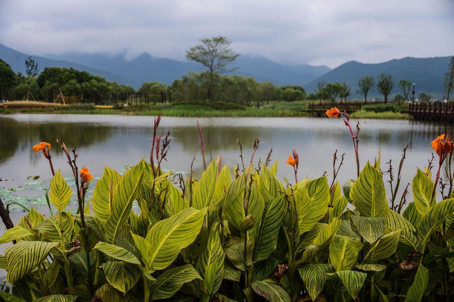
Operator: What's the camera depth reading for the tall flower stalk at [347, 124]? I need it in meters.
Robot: 2.22
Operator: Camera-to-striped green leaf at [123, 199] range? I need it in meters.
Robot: 2.17
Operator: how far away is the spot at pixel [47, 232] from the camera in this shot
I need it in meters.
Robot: 2.18
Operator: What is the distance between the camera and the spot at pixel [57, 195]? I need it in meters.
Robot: 2.23
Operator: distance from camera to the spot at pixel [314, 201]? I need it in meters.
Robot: 2.21
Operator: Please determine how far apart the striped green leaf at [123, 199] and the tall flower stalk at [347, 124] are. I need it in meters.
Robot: 1.03
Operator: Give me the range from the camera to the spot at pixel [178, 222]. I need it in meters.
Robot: 2.15
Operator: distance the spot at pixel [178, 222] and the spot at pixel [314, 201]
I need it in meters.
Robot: 0.60
